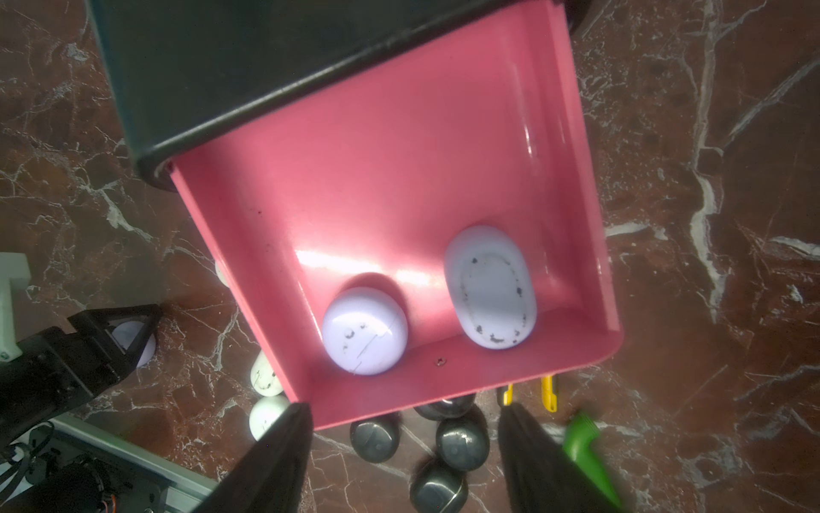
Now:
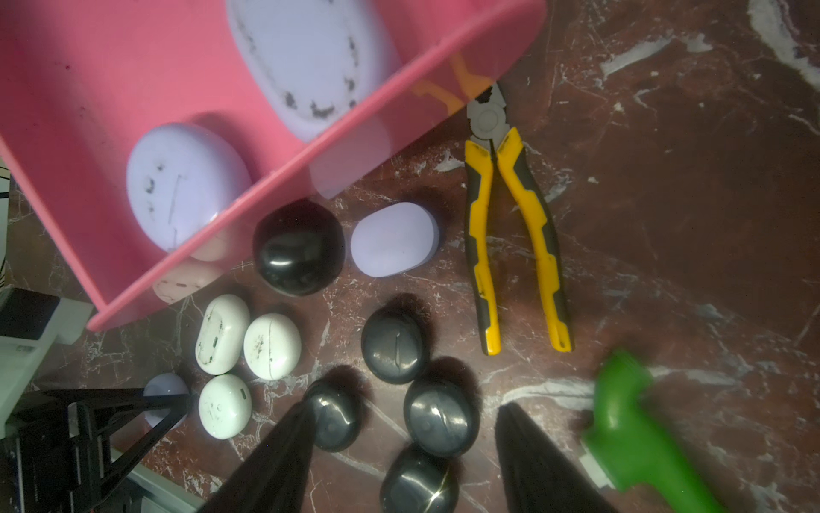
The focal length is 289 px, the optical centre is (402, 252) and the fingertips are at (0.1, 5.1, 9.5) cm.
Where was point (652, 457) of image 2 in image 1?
[592, 478]
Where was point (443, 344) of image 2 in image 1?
[473, 400]
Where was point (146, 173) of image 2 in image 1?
[349, 326]
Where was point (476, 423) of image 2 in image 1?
[488, 449]
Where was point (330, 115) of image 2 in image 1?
[500, 342]
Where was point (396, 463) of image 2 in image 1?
[422, 471]
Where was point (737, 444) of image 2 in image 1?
[634, 468]
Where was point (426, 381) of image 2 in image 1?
[457, 421]
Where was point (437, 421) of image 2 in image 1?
[462, 448]
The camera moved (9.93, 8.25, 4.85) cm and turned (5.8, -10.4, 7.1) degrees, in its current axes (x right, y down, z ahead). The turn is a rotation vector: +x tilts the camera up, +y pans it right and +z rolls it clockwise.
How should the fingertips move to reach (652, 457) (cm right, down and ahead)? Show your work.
In image 1: (592, 478)
Lens distortion: small
With the camera's turn undone = (592, 478) rotated by (-5.8, 10.4, -7.1) degrees = (743, 540)
Disparity in x = 743 - 652 = 91 px
Pixels from centre = 743 - 402 = 341 px
Depth = (focal length · move right - pixels from centre · move ahead) / disparity = (289 · 9.93 - 341 · 4.85) / 91 = (2869.77 - 1653.85) / 91 = 1215.92 / 91 = 13.4 cm
Right of the camera ≈ 11.6 cm
Down from the camera ≈ 8.9 cm
From the fingertips = (right, down, depth) - fingertips = (11.6, 8.9, 13.4) - (0.1, 5.1, 9.5) = (11.5, 3.8, 3.9) cm
Between the fingers? no
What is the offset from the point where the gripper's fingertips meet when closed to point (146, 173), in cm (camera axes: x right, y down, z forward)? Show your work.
In image 1: (349, 326)
Lens distortion: small
With the camera's turn undone = (349, 326) rotated by (-5.8, 10.4, -7.1) degrees = (413, 360)
Disparity in x = 413 - 146 = 267 px
Pixels from centre = 413 - 402 = 11 px
Depth = (focal length · move right - pixels from centre · move ahead) / disparity = (289 · 9.93 - 11 · 4.85) / 267 = (2869.77 - 53.35) / 267 = 2816.42 / 267 = 10.5 cm
Right of the camera ≈ -9.3 cm
Down from the camera ≈ -2.7 cm
From the fingertips = (right, down, depth) - fingertips = (-9.3, -2.7, 10.5) - (0.1, 5.1, 9.5) = (-9.4, -7.8, 1.0) cm
Between the fingers? no
